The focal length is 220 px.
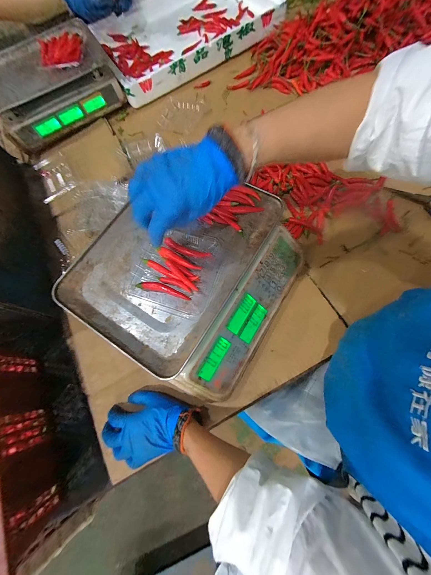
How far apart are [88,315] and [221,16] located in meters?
0.950

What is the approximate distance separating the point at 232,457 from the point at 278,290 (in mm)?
260

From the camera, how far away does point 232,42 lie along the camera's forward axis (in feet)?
2.026

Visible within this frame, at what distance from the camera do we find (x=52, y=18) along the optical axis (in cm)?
64.5

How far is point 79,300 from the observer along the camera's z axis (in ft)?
1.130

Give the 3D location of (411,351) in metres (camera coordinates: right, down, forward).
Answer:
(0.173, 0.057, 0.196)

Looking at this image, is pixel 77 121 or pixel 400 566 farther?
pixel 77 121

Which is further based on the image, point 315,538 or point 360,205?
point 360,205

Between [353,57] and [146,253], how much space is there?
75.3 centimetres

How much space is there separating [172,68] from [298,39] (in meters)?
0.328

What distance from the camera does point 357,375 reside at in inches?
9.99

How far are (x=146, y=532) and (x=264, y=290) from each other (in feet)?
4.398

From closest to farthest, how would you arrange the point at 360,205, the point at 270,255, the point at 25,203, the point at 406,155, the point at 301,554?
the point at 301,554 < the point at 406,155 < the point at 270,255 < the point at 360,205 < the point at 25,203

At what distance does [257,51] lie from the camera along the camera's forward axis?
64.3 cm

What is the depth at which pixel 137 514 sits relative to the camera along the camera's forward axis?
3.459ft

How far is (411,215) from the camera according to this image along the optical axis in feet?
1.499

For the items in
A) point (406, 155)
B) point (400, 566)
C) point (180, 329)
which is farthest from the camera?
point (180, 329)

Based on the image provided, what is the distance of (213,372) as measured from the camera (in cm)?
35.2

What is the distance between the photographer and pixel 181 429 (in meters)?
0.331

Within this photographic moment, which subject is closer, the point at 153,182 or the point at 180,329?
the point at 153,182

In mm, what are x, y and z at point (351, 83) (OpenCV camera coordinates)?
(139, -208, 226)

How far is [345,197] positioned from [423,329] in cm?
37.6

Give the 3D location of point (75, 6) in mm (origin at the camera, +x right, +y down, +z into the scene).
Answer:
(-385, -773, 611)
